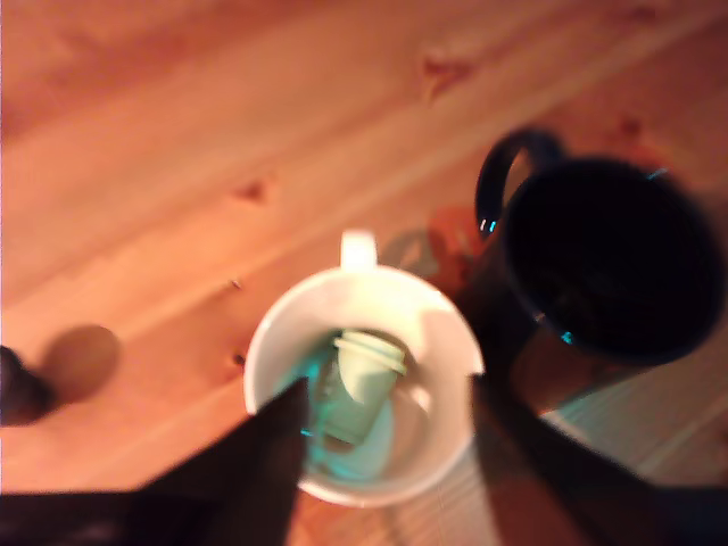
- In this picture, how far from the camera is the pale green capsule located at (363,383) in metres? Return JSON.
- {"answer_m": 0.224}
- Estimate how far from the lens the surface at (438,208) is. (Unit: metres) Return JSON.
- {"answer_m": 0.298}
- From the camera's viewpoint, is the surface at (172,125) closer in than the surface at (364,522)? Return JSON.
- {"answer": false}
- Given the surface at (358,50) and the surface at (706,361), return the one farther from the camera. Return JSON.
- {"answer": "surface at (358,50)"}
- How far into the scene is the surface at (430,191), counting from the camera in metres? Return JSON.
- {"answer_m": 0.302}
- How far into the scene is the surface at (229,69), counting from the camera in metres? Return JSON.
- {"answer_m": 0.326}
